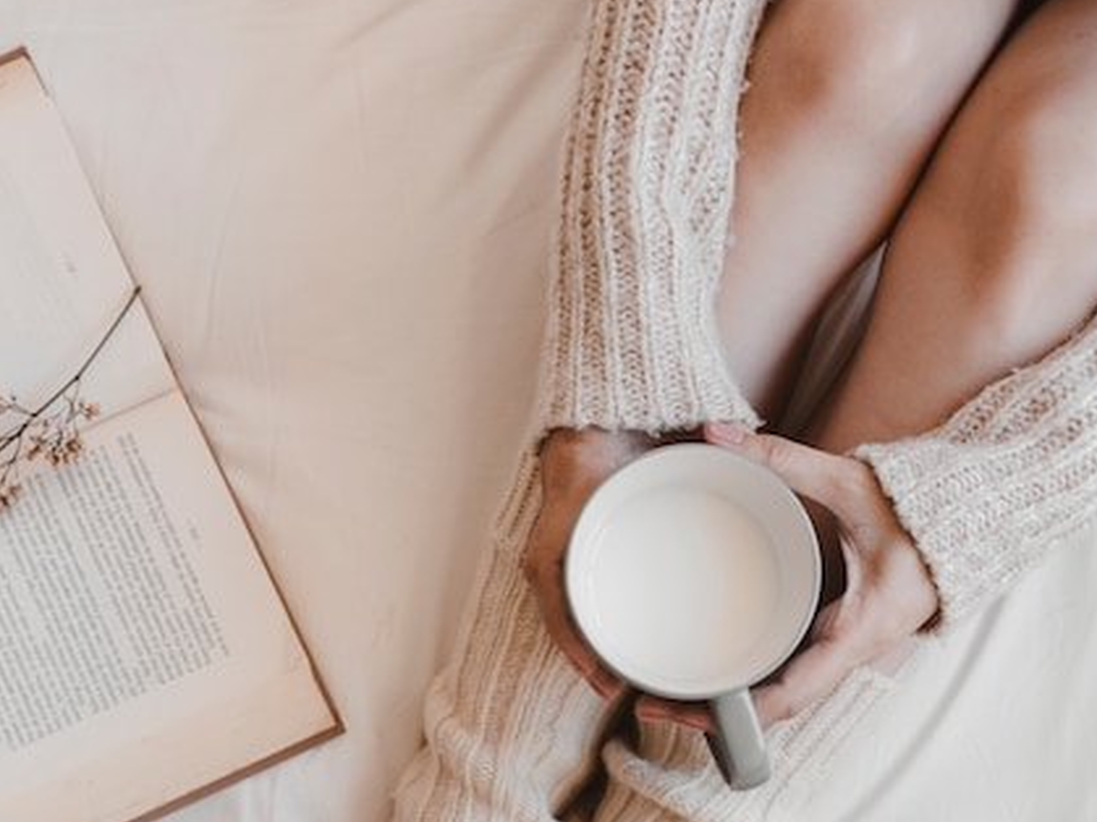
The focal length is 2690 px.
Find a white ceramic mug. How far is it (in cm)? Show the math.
Location: (697, 585)
Edges: (661, 448), (750, 789)
Size in the image = √((750 − 661)² + (789 − 448)²) = 352 px
Actual size ≈ 11.2 cm
Depth = focal length × actual size / size in the image = 2690 × 11.2 / 352 = 85.6 cm
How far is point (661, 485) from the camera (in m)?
0.860
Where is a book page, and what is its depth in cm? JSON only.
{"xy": [14, 674], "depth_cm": 102.2}
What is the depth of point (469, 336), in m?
1.032
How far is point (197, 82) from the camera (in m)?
1.041
